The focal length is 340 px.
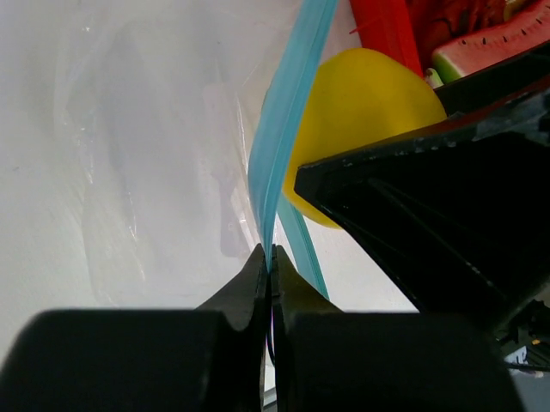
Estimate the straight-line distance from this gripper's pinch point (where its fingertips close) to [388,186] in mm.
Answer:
66

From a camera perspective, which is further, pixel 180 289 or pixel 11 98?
pixel 180 289

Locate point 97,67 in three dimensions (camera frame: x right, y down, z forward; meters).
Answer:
(-0.137, -0.109, 0.254)

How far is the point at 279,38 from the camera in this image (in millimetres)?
287

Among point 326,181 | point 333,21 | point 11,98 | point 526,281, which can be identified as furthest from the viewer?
point 333,21

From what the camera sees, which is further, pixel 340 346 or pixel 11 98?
pixel 11 98

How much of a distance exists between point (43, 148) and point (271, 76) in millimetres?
191

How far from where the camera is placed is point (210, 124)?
0.29 m

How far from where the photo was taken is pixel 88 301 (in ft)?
0.95

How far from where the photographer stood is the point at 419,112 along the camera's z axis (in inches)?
5.17

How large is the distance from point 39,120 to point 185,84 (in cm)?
11.3

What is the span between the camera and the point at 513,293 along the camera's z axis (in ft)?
0.25

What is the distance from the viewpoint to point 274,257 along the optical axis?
0.402 feet

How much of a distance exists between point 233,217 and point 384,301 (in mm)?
205

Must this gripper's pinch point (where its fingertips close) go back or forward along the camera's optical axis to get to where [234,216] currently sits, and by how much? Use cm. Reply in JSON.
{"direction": "forward", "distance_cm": 16.1}

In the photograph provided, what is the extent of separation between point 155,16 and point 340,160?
229mm

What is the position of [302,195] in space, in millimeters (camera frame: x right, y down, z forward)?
(10, -5, 132)

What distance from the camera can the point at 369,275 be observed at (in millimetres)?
369

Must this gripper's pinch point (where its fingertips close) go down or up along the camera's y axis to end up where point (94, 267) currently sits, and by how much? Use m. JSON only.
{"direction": "down", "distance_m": 0.031}

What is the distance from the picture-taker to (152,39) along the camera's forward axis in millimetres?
260

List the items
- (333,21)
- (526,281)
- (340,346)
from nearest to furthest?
(340,346)
(526,281)
(333,21)

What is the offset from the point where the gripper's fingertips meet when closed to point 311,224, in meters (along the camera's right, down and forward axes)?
(0.037, -0.004, 0.186)

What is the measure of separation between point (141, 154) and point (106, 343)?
269 mm

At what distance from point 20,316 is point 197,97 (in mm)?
235

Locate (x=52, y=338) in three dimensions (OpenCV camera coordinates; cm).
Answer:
(-2.1, 1.2, 3.1)

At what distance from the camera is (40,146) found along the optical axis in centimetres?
25.4

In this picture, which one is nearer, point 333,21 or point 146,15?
point 146,15
